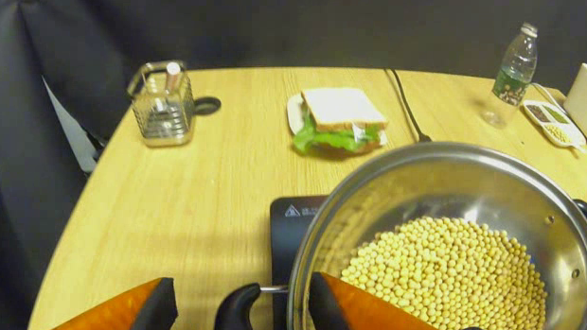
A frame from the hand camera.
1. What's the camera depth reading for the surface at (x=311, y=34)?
0.61 m
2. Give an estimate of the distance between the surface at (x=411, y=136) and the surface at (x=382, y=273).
0.33 m
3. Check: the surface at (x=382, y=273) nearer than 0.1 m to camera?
no
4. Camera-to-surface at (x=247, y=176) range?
0.39 m
